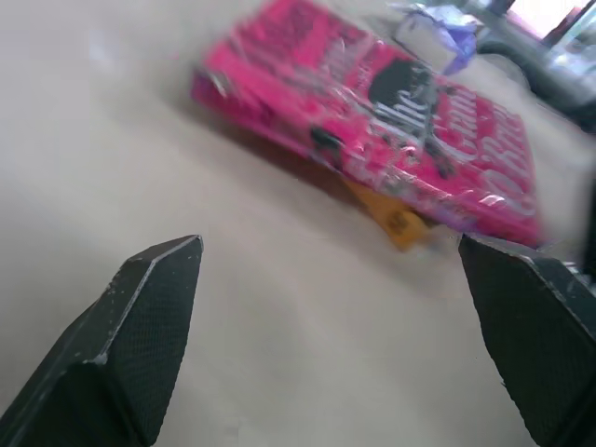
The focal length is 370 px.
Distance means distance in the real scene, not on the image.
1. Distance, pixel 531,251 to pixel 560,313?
1.7 centimetres.
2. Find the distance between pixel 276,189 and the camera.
22.7 centimetres.
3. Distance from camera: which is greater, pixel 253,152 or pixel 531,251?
Pixel 253,152.
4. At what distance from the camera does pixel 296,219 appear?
21.9 centimetres.
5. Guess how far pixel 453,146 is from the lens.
24.2 centimetres.
